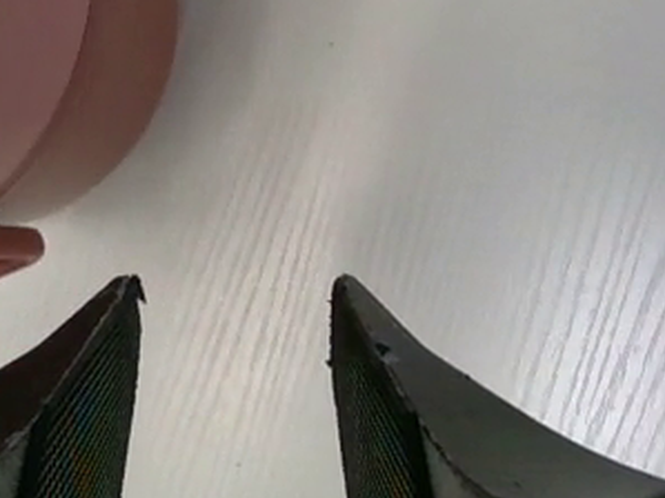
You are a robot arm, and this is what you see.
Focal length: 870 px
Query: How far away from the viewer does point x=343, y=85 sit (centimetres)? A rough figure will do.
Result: Estimated at 29 centimetres.
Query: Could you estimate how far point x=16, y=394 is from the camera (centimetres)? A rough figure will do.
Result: 9 centimetres or so.
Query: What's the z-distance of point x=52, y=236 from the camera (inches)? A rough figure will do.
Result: 12 inches.
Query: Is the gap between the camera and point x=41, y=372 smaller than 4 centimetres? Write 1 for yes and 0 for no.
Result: 0
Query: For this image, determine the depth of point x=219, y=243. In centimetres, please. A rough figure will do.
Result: About 30 centimetres.
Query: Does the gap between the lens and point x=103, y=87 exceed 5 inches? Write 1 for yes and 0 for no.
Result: 1
